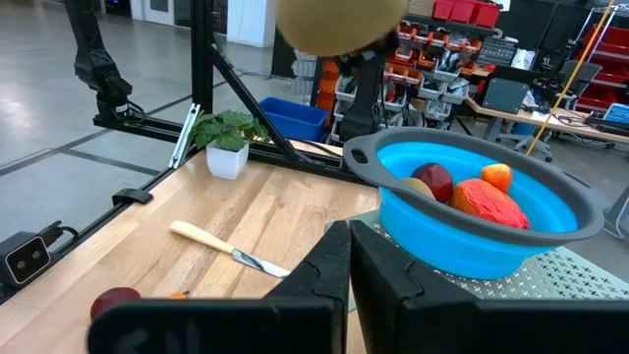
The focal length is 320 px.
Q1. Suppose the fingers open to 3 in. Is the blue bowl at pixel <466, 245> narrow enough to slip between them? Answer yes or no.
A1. no

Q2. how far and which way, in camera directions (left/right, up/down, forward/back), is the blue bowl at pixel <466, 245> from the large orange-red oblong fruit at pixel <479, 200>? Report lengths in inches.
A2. left 1.7 in / down 1.2 in / back 2.6 in

